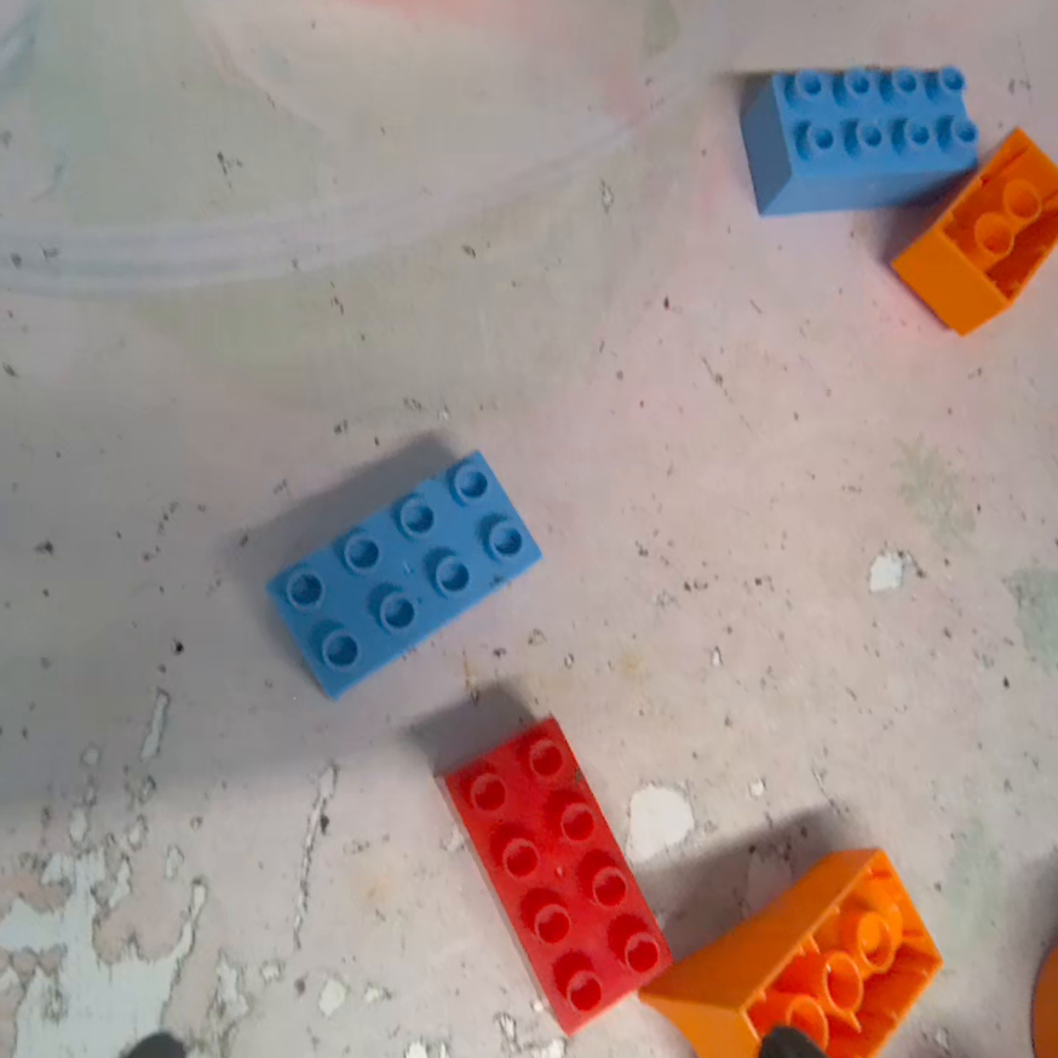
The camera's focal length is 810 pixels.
> Drawing a vertical line through the upturned orange brick at 803,961, how many of the long red brick at 555,874 and the upturned orange brick at 803,961 lie strictly to its left in the picture: one or none?
one
> Facing the same way as the lens, would the upturned orange brick at 803,961 be off to your left or right?
right
